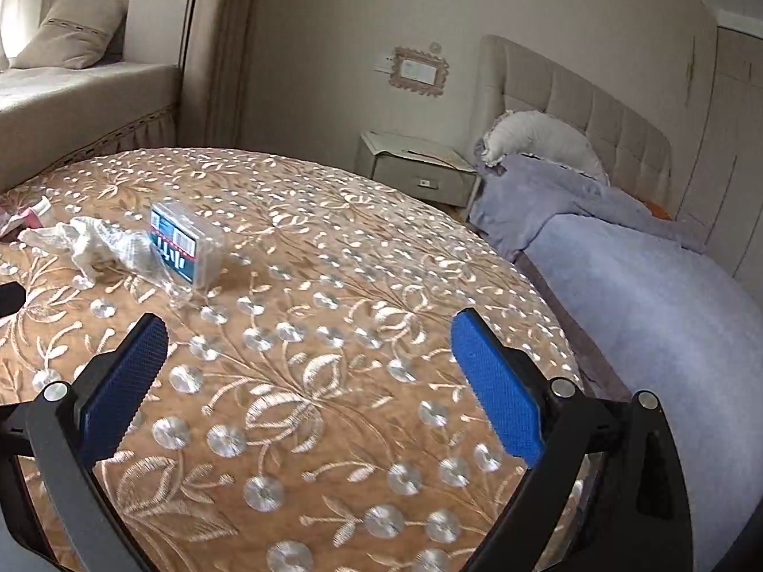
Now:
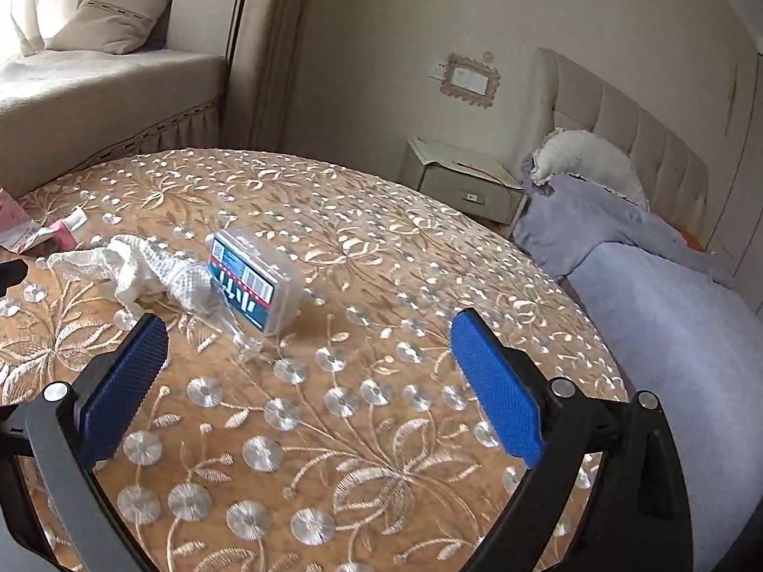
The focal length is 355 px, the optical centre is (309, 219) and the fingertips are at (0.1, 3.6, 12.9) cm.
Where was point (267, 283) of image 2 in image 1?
[190, 239]
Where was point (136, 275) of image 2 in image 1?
[89, 243]
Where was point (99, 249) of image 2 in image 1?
[60, 226]
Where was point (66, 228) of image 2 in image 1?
[34, 213]
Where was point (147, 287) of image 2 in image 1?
[98, 255]
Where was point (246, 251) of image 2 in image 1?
[177, 217]
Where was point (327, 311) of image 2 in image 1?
[252, 269]
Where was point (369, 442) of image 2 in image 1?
[282, 372]
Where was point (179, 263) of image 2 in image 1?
[126, 236]
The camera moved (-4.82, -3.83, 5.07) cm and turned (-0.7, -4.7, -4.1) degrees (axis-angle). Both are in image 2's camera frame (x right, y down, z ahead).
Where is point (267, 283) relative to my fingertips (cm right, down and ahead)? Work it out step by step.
Match in image 1: (190, 239)
Lens distortion: small
With the camera's turn undone = (190, 239) rotated by (0.7, 4.7, 4.1) degrees = (221, 227)
Parallax in y = 227 - 283 = -56 px
Pixels from centre = 227 - 219 = 8 px
Depth = (focal length × move down - pixels from centre × move ahead) / parallax = (355 × (-3.83) - 8 × 5.07) / (-56) = (-1359.65 - 40.56) / (-56) = -1400.21 / (-56) = 25.0 cm
Right of the camera = (x - centre x) × depth / focal length = (267 - 309) × 25.0 / 355 = -3.0 cm
Down from the camera = (y - centre y) × depth / focal length = (283 - 219) × 25.0 / 355 = 4.5 cm
Offset = (right, down, depth) - fingertips = (-3.0, 4.5, 25.0) - (0.1, 3.6, 12.9) = (-3.1, 0.9, 12.1) cm
Would the fingertips close on that exact spot? no
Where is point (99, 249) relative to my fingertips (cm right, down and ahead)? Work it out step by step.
Match in image 1: (60, 226)
Lens distortion: too large to triangulate
Estimated depth ≈ 24.7 cm
Right of the camera ≈ -16.8 cm
Down from the camera ≈ 2.4 cm
Offset = (right, down, depth) - fingertips = (-16.8, 2.4, 24.7) - (0.1, 3.6, 12.9) = (-16.9, -1.2, 11.8) cm
Would the fingertips close on that exact spot? no
